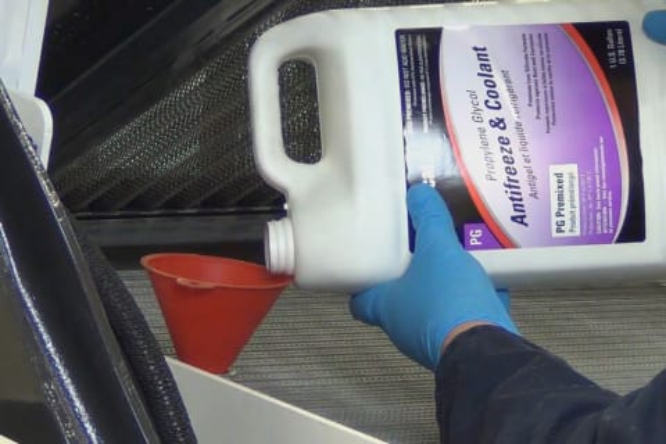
The camera is separated from the coolant bottle label at <526, 131> by thirty-eight inches.
The blue nitrile glove at <432, 287> has a depth from the camera of thirty-seven inches.
The camera is separated from the red funnel by thirty-eight inches.
The jug handle is at a depth of thirty-eight inches.
